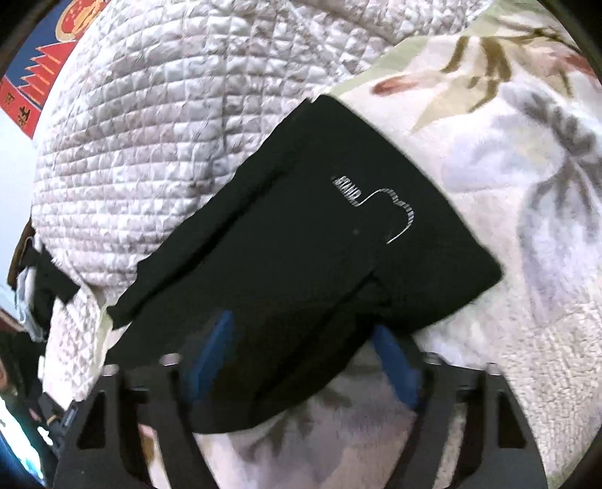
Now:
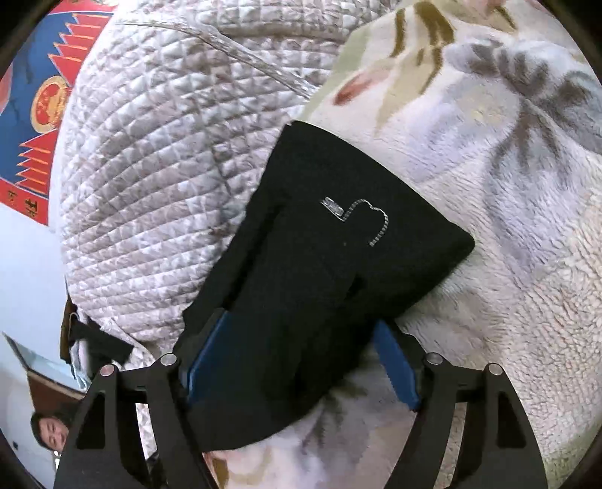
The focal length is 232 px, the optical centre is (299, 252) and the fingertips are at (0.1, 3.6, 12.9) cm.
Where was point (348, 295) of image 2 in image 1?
[354, 290]
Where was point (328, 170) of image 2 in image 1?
[350, 150]
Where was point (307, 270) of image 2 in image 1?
[308, 246]
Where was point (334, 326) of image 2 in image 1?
[334, 320]
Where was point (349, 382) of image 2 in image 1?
[330, 389]
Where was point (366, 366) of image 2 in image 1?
[356, 373]
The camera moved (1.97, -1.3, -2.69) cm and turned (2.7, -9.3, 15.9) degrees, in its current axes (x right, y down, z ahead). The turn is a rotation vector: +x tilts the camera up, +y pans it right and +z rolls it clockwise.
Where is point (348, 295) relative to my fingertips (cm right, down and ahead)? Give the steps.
Same point in image 1: (354, 290)
Lens distortion: small
Without the rotation = (354, 290) rotated by (-2.7, 9.3, -15.9) degrees = (407, 281)
Parallax in x = 407 − 348 = 59 px
Pixels from centre = 407 − 299 = 108 px
Depth = (focal length × move right − pixels from centre × move ahead) ÷ parallax = (232 × 1.97 − 108 × (-2.69)) ÷ 59 = (457.04 − (-290.52)) ÷ 59 = 747.56 ÷ 59 = 12.7 cm
Right of the camera = (x − centre x) × depth ÷ focal length = (348 − 299) × 12.7 ÷ 232 = 2.7 cm
Down from the camera = (y − centre y) × depth ÷ focal length = (295 − 252) × 12.7 ÷ 232 = 2.4 cm
From the fingertips = (right, down, depth) − fingertips = (2.7, 2.4, 12.7) − (0.1, 3.6, 12.9) = (2.6, -1.2, -0.2) cm
Would closing now pinch that exact spot? maybe
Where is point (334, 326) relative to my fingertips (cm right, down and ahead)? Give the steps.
Same point in image 1: (334, 320)
Lens distortion: small
Without the rotation = (334, 320) rotated by (-2.7, 9.3, -15.9) degrees = (394, 317)
Parallax in x = 394 − 334 = 60 px
Pixels from centre = 394 − 299 = 95 px
Depth = (focal length × move right − pixels from centre × move ahead) ÷ parallax = (232 × 1.97 − 95 × (-2.69)) ÷ 60 = (457.04 − (-255.55)) ÷ 60 = 712.59 ÷ 60 = 11.9 cm
Right of the camera = (x − centre x) × depth ÷ focal length = (334 − 299) × 11.9 ÷ 232 = 1.8 cm
Down from the camera = (y − centre y) × depth ÷ focal length = (326 − 252) × 11.9 ÷ 232 = 3.8 cm
From the fingertips = (right, down, depth) − fingertips = (1.8, 3.8, 11.9) − (0.1, 3.6, 12.9) = (1.7, 0.2, -1.0) cm
Would closing now pinch that exact spot? yes
